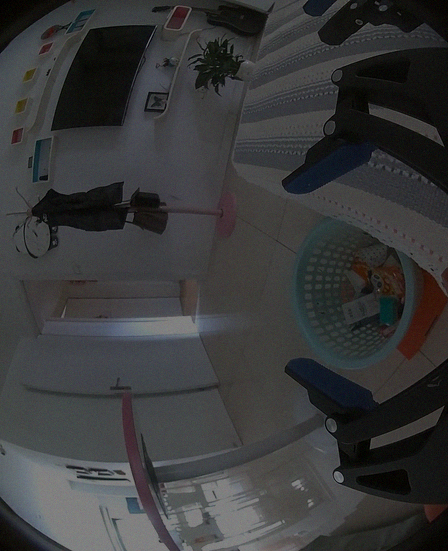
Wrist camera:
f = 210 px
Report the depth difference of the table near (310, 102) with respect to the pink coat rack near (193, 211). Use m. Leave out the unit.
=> -1.24
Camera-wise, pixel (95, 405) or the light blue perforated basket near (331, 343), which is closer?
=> light blue perforated basket near (331, 343)
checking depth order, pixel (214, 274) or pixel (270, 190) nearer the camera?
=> pixel (270, 190)
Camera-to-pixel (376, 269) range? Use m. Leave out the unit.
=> 0.33
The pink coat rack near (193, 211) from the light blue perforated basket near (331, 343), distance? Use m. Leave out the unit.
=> 1.36
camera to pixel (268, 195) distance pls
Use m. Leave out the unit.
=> 1.09
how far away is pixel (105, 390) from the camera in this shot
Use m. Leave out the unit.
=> 1.46
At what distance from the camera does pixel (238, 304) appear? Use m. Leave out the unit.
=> 1.48
